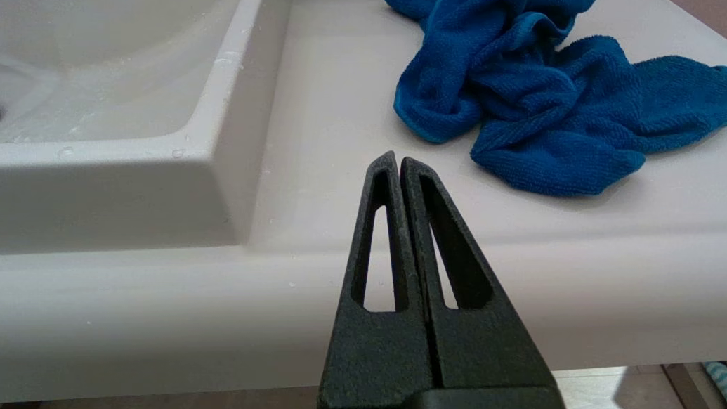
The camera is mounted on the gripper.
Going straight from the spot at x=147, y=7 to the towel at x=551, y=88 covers 39 cm.
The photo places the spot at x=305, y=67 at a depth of 35 cm.
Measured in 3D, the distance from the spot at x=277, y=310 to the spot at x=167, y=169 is 8 cm.
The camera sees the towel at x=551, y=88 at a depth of 25 cm.
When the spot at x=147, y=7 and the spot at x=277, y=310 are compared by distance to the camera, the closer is the spot at x=277, y=310.
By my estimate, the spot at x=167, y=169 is 19 cm from the camera.
